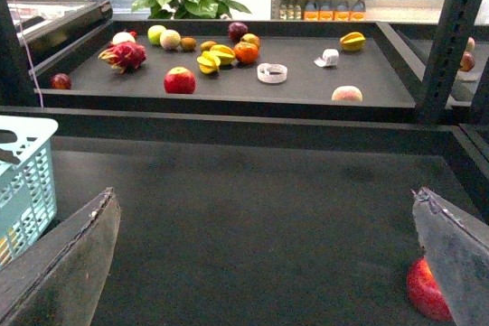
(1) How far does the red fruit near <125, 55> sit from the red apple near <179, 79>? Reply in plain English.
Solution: I get 27.9 cm.
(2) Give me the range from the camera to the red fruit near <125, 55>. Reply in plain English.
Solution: Roughly 121.1 cm from the viewpoint.
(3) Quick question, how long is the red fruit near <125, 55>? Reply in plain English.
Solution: I'd say 14.2 cm.
